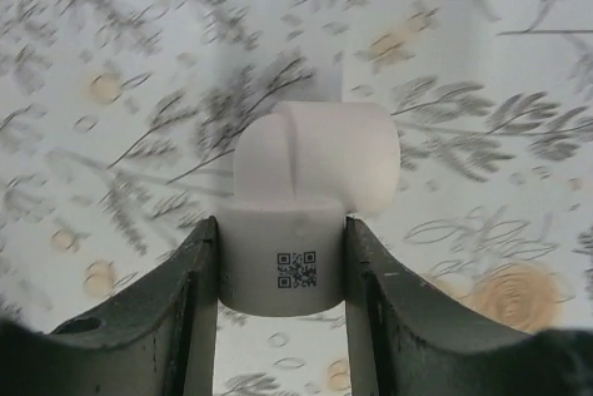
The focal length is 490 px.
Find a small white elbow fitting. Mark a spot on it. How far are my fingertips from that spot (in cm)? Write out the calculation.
Where the fingertips would meet: pixel (286, 236), depth: about 14.9 cm
Small white elbow fitting: pixel (314, 163), depth: about 13.7 cm
Ahead = object depth - fingertip depth = 13.7 - 14.9 = -1.2 cm
Right of the fingertips: about 0.8 cm
Down from the fingertips: about -2.2 cm
Distance = sqrt(ahead^2 + right^2 + down^2) = sqrt((-1.2)^2 + 0.8^2 + (-2.2)^2) = 2.6 cm
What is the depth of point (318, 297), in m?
0.130
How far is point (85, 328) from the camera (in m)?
0.077
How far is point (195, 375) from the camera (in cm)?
10.2
